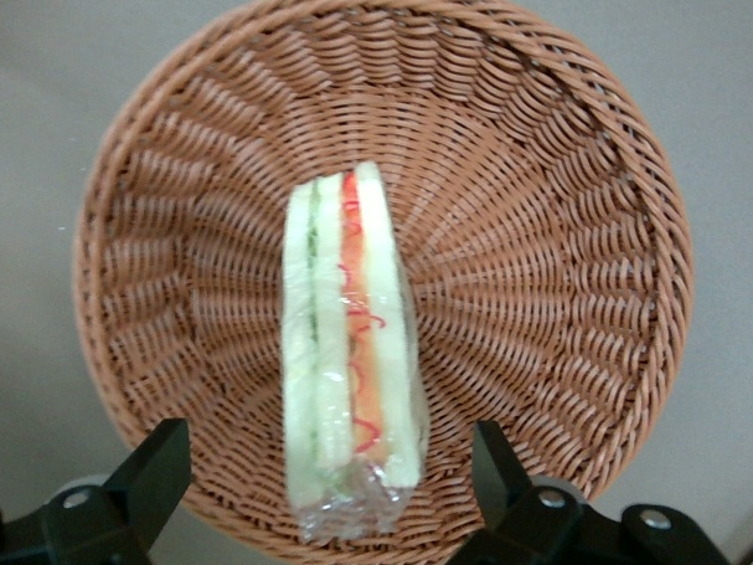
Please tell me if, in the camera image, the end effector must shift up or down to be aimed at the basket at (566, 155). Answer: Up
how far should the hand go to the side and up or down to be in front of the sandwich at (346, 355) Answer: 0.003 m right, 0.018 m up
Should you shift left or right to be lined up with the basket at (566, 155)? Answer: Right
Question for the scene: gripper goes 0.07 m ahead in its facing direction — is the basket at (566, 155) still beyond it? Answer: Yep
Say the depth of the sandwich at (346, 355). Answer: 0.183 m
